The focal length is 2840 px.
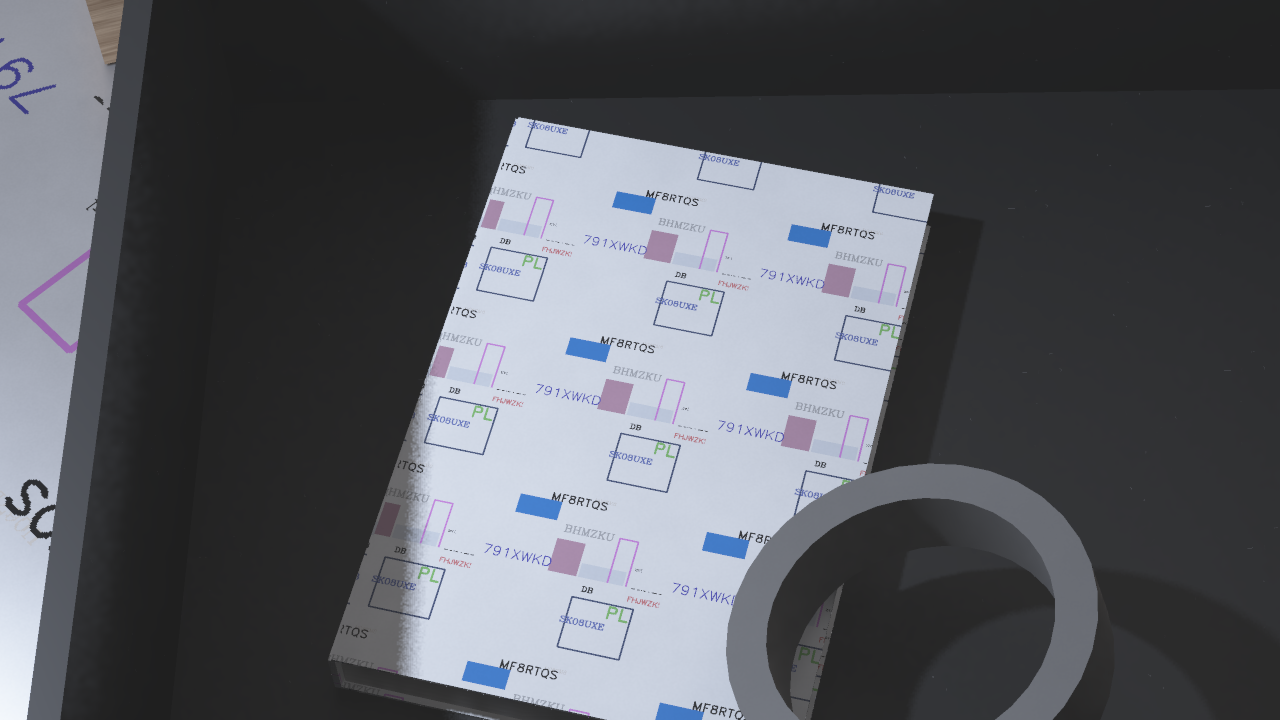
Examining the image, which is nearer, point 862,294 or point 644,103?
point 862,294

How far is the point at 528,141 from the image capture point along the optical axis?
86.3cm

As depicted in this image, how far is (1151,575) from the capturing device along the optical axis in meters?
0.80

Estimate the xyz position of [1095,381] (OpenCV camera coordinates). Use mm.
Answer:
(133, 6, 831)

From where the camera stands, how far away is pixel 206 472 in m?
0.82

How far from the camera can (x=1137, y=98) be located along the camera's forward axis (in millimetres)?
887

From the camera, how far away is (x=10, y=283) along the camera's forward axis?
34.08 inches

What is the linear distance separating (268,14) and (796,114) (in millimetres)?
166

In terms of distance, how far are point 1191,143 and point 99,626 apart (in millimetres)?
377

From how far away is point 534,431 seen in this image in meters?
0.81

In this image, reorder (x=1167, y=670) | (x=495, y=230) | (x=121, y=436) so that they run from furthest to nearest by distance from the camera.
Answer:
1. (x=495, y=230)
2. (x=1167, y=670)
3. (x=121, y=436)

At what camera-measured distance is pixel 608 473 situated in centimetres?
79.9

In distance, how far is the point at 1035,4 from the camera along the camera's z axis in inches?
33.59

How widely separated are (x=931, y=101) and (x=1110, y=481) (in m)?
0.14

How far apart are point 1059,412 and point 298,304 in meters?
0.23

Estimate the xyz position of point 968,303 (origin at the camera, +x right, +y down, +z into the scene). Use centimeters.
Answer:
(9.8, -1.7, 84.7)

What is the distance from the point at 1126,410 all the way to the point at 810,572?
0.407 ft

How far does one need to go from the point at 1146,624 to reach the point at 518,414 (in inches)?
7.32

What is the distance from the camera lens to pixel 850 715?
776mm

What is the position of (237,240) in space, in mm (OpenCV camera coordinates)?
(-123, -37, 868)

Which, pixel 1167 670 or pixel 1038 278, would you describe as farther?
pixel 1038 278

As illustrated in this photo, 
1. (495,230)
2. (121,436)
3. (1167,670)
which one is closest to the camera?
(121,436)
